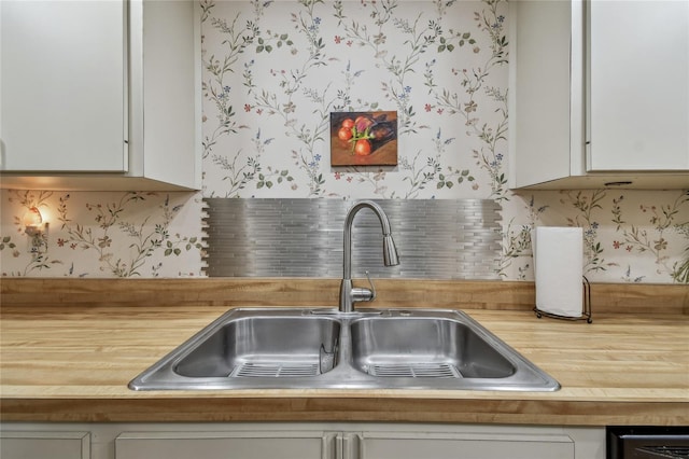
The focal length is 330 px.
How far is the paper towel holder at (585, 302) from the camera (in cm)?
119.2
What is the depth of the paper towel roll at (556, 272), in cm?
111.9
